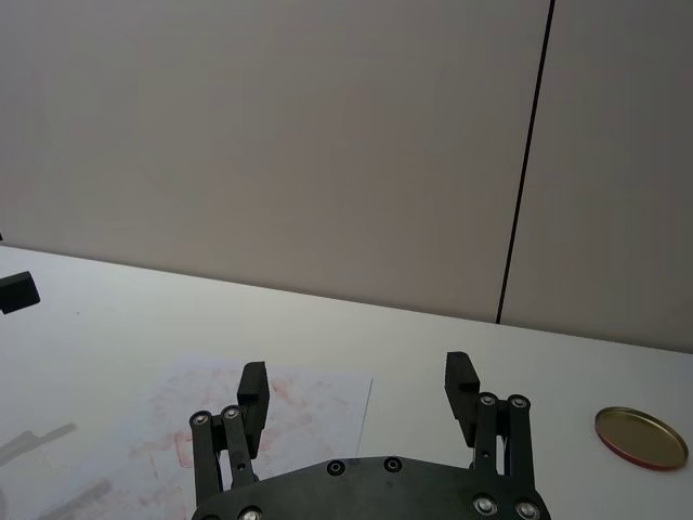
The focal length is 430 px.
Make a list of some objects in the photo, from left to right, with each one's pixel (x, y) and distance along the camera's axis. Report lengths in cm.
white paper sheet: [143, 470]; 31.0 cm
gold jar lid: [641, 439]; 36.4 cm

